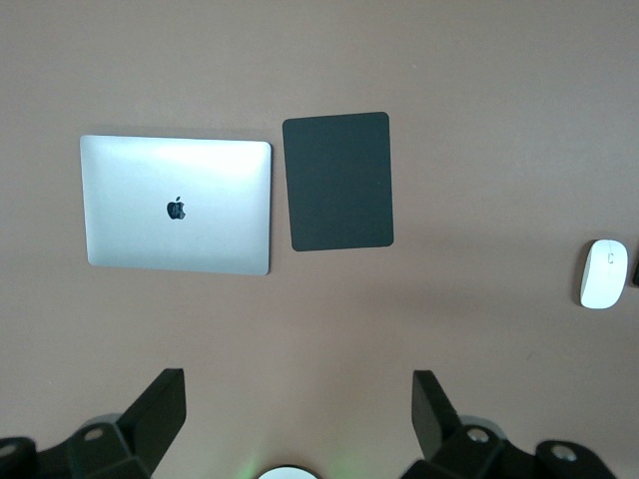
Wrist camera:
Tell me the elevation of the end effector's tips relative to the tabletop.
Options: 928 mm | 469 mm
469 mm
